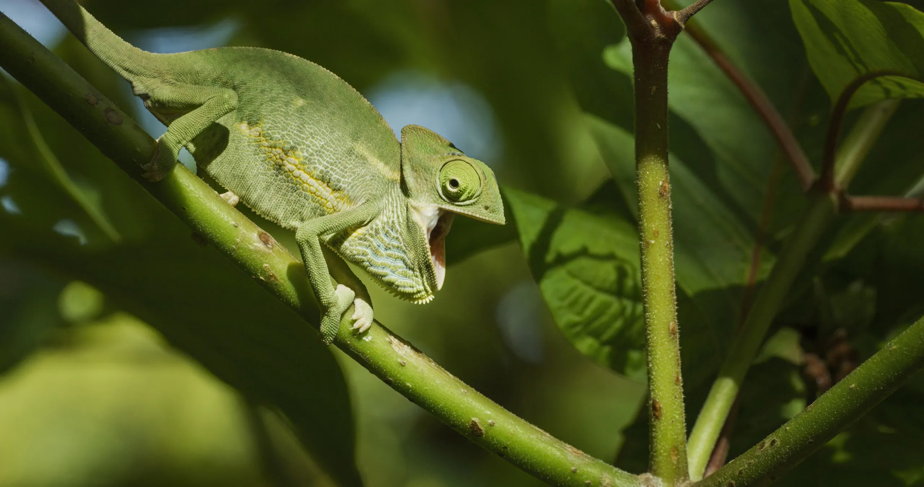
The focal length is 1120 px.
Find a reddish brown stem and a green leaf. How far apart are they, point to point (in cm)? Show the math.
Reddish brown stem: pixel (759, 107), depth ≈ 40.0 cm
Green leaf: pixel (587, 278), depth ≈ 40.0 cm
Gap across the image ≈ 8.7 cm
Depth gap = 40.0 − 40.0 = 0.0 cm
Total distance = √(gap across the image² + depth gap²) = √(8.7² + 0.0²) = 8.7 cm
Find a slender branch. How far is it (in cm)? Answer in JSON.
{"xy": [774, 300], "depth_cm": 36.6}
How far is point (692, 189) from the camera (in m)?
0.429
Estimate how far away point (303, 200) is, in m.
0.363
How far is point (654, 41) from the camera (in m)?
0.309
